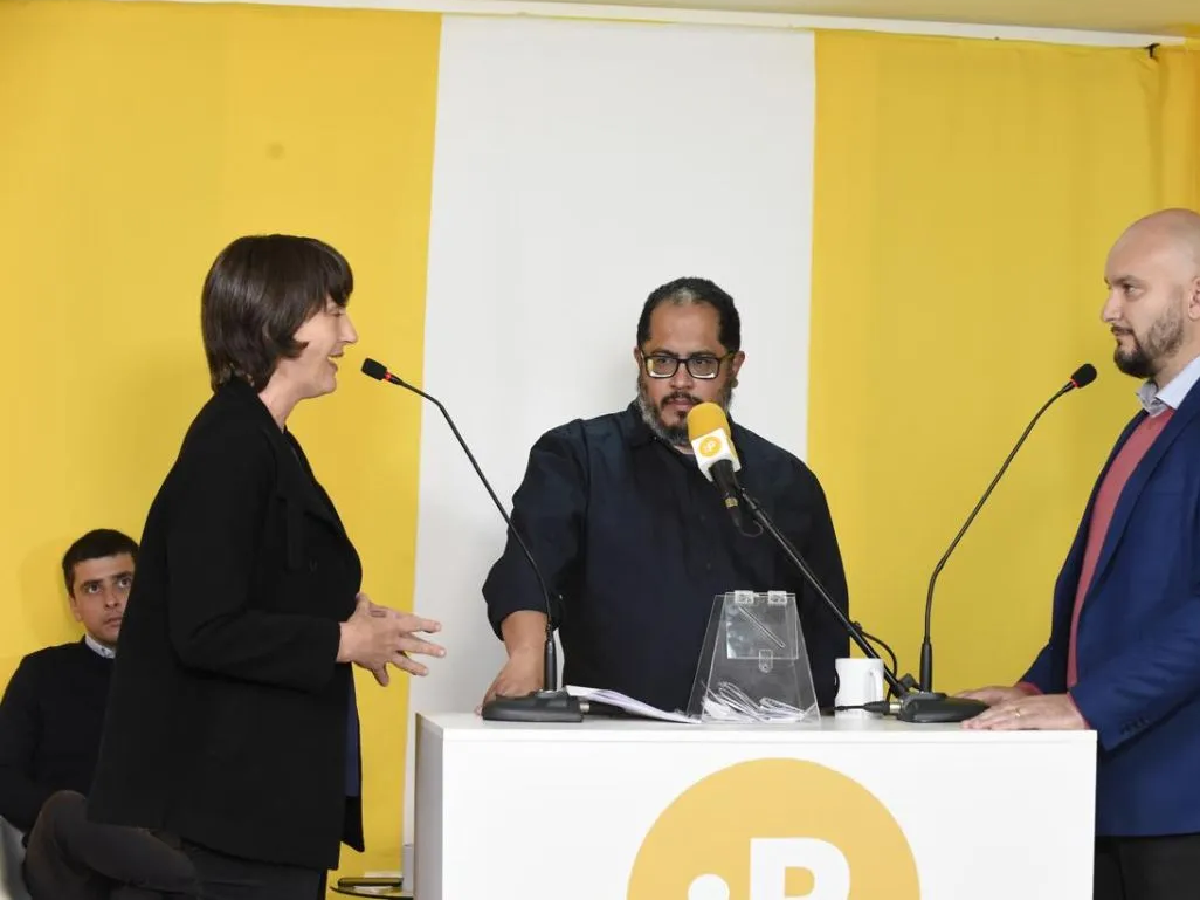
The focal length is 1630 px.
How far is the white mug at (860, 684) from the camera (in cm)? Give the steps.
Endpoints: (860, 657), (860, 710)
Physical size ≈ 8.7 cm
Apparent size = 710 - 657 = 53 px
Distance = focal length * physical size / apparent size = 1630 * 8.7 / 53 = 267.6 cm
